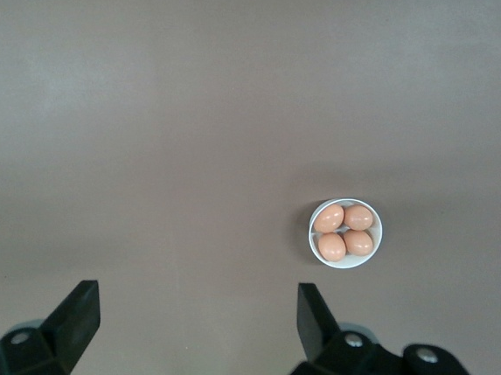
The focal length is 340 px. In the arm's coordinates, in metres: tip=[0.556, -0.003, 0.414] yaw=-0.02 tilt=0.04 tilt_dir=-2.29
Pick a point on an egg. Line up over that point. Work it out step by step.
Egg: pixel (330, 243)
Spot straight below the gripper: (220, 166)
Gap right in the image ≈ 0.178 m
Gap up in the image ≈ -0.120 m
Image right, in the arm's axes = (cos(yaw), sin(yaw)) = (cos(-0.02), sin(-0.02)) = (1.000, -0.020)
Image up, in the arm's axes = (-sin(yaw), cos(yaw)) = (0.020, 1.000)
Move = gap right * image right + gap up * image up = 0.178 * (1.000, -0.020) + (-0.120) * (0.020, 1.000) = (0.176, -0.124) m
Goal = tip + move = (0.556, -0.003) + (0.176, -0.124) = (0.732, -0.127) m
Length of the move = sqrt(0.176^2 + (-0.124)^2) = 0.215 m
Lined up before the move (within 0.02 m)? 0.215 >= 0.02, so no
